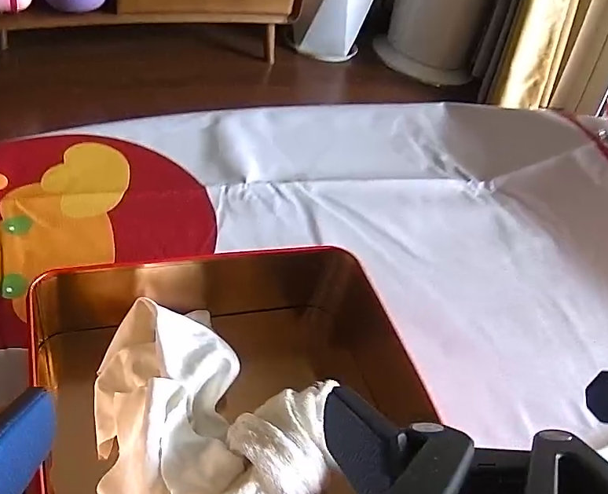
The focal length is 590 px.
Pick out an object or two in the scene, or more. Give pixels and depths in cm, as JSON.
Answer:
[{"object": "red tin", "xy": [379, 319], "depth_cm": 31.7}, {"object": "knitted white cloth", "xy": [267, 457], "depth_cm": 24.5}, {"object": "bench", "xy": [471, 237], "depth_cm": 48.9}, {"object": "smooth white cloth", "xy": [165, 371], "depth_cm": 27.4}]

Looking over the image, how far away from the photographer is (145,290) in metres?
0.316

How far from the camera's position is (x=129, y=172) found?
1.478 feet

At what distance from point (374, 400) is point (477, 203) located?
0.269 m

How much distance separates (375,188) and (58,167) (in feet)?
0.869

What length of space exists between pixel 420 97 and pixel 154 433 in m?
1.684

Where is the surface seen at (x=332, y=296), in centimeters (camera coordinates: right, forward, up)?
(1.8, 35.7, -3.0)

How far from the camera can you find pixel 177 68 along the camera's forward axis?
1.574 m

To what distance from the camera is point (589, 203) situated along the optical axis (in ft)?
1.711

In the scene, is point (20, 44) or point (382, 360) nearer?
point (382, 360)

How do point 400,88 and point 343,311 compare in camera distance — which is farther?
point 400,88

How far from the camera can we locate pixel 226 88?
5.118 feet

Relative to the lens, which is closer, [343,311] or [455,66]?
[343,311]

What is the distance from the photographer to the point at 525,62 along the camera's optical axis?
64.80 inches

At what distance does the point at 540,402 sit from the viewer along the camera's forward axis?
0.377 meters

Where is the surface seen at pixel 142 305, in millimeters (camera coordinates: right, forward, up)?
(-85, 303, -31)

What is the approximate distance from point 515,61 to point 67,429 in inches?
66.78

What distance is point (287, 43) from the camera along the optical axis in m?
1.816
